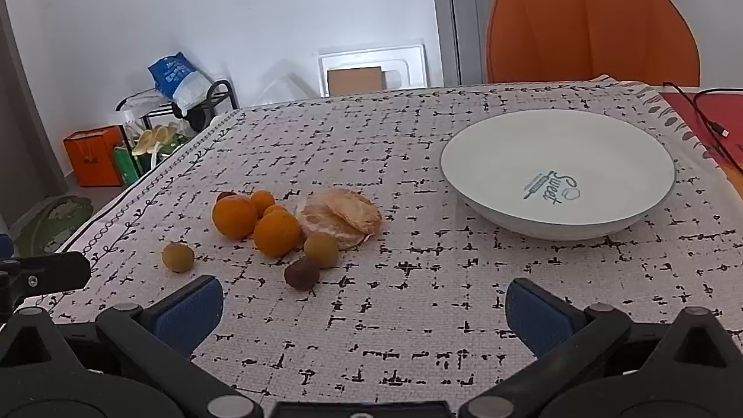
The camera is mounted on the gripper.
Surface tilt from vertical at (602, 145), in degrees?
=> 56
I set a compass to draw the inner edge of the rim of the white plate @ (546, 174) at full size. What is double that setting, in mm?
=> 191
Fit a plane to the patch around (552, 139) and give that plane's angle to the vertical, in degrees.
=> 56
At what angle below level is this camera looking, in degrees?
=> 32
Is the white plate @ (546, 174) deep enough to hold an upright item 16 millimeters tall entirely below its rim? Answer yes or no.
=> yes
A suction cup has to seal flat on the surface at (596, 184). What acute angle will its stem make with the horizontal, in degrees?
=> 85
